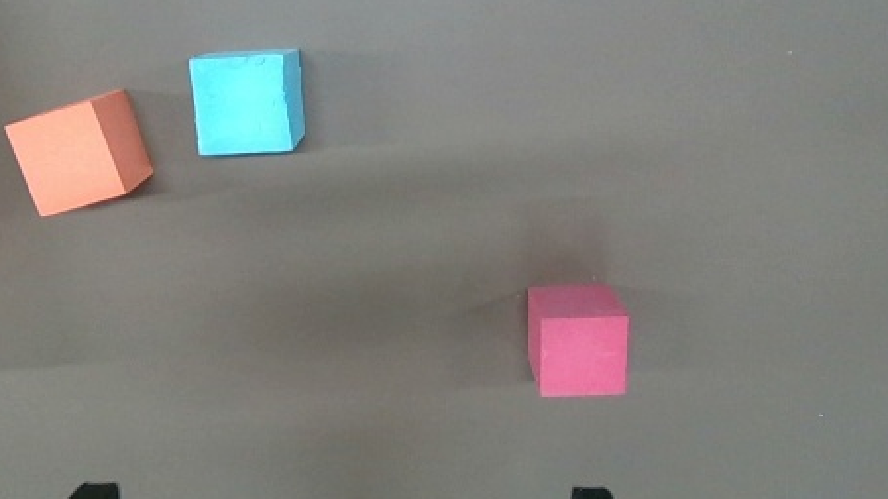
gripper aperture needed for the red block seen at [578, 340]? Tell me briefly.
About 6.6 centimeters.

the depth at the red block seen at [578, 340]? Answer in a sentence.
Its depth is about 51.6 centimeters.

